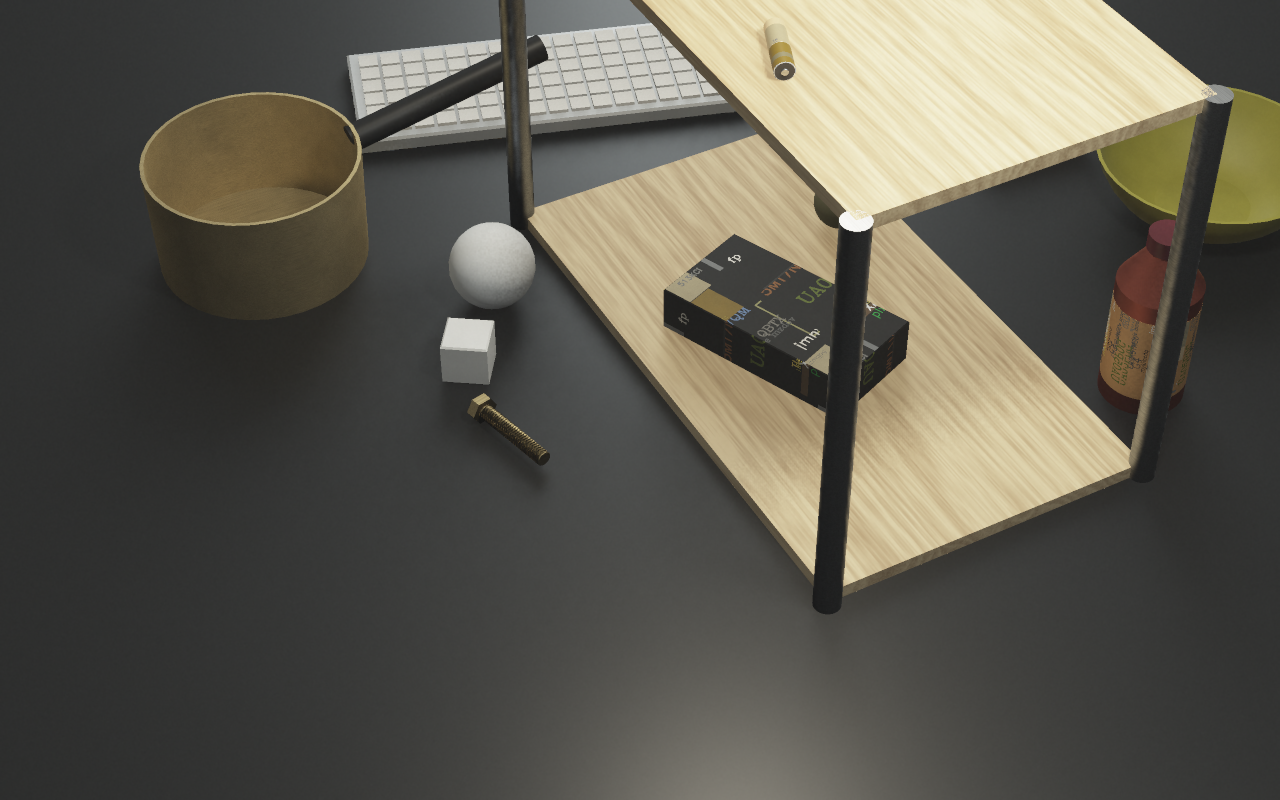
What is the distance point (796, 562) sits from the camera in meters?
1.59

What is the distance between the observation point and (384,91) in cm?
197.6

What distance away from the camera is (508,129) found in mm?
1795

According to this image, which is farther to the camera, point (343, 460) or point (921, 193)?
point (343, 460)

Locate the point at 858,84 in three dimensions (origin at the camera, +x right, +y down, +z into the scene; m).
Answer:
(0.136, -0.197, 1.437)

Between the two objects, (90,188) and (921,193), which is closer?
(921,193)

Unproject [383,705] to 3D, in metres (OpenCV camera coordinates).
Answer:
(-0.167, 0.199, 1.499)

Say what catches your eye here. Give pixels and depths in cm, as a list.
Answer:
- cube [468,351]: 170.2 cm
- ball [492,265]: 174.1 cm

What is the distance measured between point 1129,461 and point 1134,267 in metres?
0.14

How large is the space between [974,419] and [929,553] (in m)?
0.14

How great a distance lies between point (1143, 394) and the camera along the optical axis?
1.60 metres

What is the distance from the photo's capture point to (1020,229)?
1.86 metres

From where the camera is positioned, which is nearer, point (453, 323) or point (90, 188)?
point (453, 323)

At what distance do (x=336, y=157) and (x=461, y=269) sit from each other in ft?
0.57

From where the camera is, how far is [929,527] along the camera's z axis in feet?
5.25

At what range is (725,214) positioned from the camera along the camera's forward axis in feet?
6.09

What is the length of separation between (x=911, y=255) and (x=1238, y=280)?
0.26m

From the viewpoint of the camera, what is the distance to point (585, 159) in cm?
192.7
